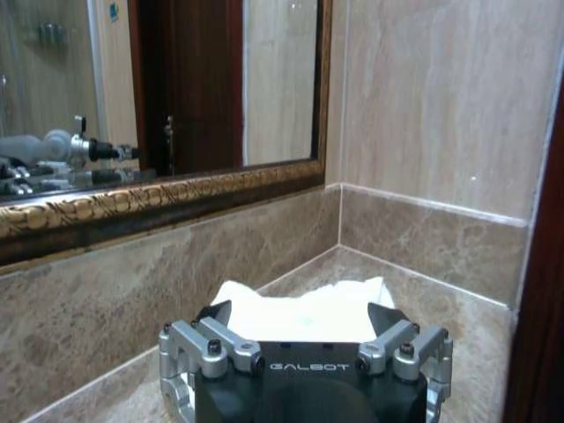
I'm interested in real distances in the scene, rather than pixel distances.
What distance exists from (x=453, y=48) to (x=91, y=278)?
646mm

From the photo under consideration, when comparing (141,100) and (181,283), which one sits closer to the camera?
(181,283)

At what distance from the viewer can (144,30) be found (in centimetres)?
127.3

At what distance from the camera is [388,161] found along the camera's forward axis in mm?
633

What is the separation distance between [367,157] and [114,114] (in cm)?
148.6

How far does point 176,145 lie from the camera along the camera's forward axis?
1364mm

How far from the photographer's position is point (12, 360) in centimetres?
27.9

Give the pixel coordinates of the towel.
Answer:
(304, 307)

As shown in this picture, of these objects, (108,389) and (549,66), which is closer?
(108,389)

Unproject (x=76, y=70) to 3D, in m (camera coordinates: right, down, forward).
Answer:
(-1.249, -0.635, 1.693)

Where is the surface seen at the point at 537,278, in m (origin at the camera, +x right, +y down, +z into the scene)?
(0.419, 0.083, 0.471)

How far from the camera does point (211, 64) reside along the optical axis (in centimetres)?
111.8

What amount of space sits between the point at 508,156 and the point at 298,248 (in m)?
0.401

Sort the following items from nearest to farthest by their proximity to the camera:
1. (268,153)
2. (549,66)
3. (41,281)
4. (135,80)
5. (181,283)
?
(41,281) → (181,283) → (549,66) → (268,153) → (135,80)

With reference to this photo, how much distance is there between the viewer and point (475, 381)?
0.367 metres

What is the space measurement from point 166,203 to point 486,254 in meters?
0.546

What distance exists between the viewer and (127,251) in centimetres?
34.7

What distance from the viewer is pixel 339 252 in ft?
2.249
